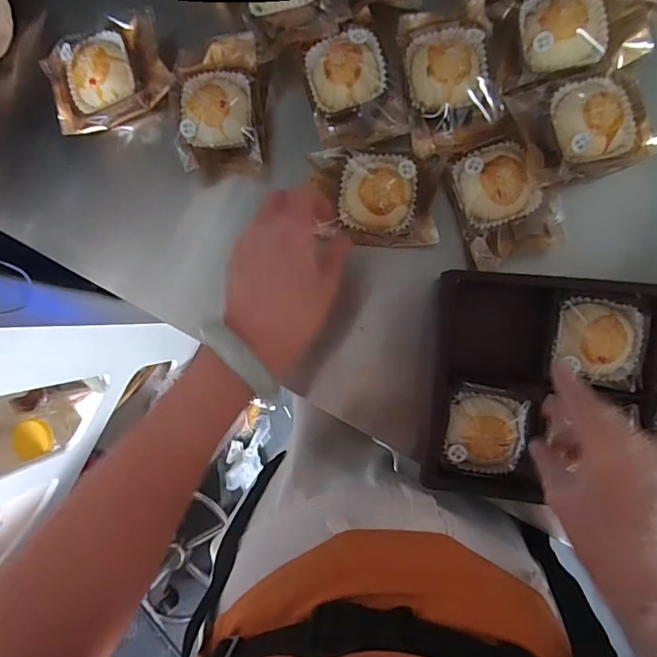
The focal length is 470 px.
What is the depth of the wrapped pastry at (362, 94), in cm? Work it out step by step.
Opposite edges: (338, 32), (368, 147)
Real size ≈ 10.3 cm
Size in pixels = √((368 - 338)² + (147 - 32)²) = 119 px
Depth = focal length · real size / size in pixels = 470 · 10.3 / 119 = 40.7 cm
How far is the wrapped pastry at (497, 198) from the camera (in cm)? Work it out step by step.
Opposite edges: (487, 145), (523, 254)
Real size ≈ 9.5 cm
Size in pixels = √((523 - 487)² + (254 - 145)²) = 115 px
Depth = focal length · real size / size in pixels = 470 · 9.5 / 115 = 38.8 cm
